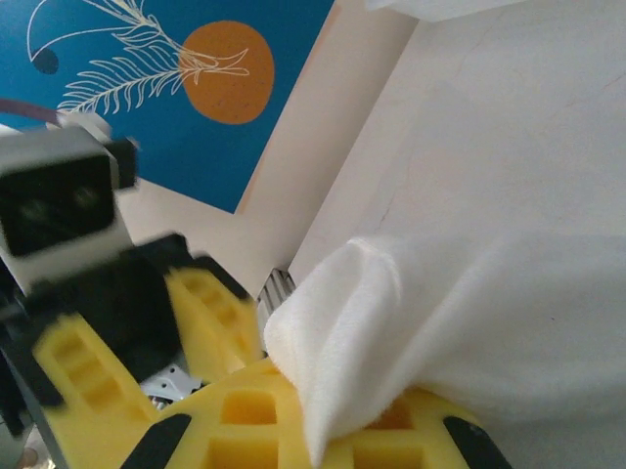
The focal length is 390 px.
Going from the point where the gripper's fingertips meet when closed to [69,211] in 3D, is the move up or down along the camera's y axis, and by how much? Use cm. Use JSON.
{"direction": "up", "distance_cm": 4.3}

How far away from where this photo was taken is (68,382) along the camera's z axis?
12.8cm

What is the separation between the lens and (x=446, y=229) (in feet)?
1.34

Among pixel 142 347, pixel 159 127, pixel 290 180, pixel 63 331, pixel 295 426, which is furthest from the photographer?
pixel 290 180

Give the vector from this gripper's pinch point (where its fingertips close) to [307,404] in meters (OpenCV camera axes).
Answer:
(-0.002, -0.005, -0.030)

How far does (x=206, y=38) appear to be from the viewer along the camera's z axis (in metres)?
0.60

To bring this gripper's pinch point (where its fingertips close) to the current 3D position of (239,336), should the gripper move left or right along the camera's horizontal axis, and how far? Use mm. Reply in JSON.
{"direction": "left", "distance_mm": 31}

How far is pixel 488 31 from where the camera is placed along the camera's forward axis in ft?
1.52

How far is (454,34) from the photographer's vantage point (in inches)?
20.63

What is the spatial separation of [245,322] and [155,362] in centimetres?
6.5

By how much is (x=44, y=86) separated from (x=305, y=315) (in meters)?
0.68

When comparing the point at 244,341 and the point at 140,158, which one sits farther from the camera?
the point at 140,158

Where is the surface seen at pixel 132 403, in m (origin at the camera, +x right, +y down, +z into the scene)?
(-0.060, 0.056, 0.127)

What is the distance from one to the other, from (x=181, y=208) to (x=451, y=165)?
46.9 centimetres

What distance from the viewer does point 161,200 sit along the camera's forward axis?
2.222 ft

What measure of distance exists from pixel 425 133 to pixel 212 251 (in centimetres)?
44.7

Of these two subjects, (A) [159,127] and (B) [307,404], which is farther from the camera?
(A) [159,127]

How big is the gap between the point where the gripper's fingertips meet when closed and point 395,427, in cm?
3.1

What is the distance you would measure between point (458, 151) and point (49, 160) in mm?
402

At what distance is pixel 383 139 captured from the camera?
594 millimetres

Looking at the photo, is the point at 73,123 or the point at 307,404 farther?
the point at 73,123

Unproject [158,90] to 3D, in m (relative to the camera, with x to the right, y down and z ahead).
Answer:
(-0.243, -0.231, 0.611)

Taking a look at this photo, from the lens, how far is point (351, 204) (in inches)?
24.10

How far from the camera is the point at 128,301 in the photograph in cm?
18.3

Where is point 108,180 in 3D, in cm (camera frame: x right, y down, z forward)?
(-8.5, -2.3, 16.0)

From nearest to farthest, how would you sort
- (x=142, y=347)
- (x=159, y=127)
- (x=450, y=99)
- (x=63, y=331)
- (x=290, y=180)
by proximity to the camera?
(x=63, y=331) → (x=142, y=347) → (x=450, y=99) → (x=159, y=127) → (x=290, y=180)

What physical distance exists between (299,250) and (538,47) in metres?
0.47
